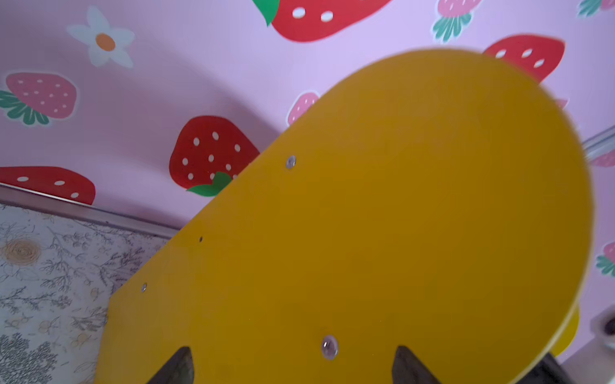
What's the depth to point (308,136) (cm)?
21.6
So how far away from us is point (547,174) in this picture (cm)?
11.2
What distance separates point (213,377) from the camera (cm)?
19.8
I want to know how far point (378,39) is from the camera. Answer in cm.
39.1
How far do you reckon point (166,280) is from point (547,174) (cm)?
33.3
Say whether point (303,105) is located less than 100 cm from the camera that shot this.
Yes.
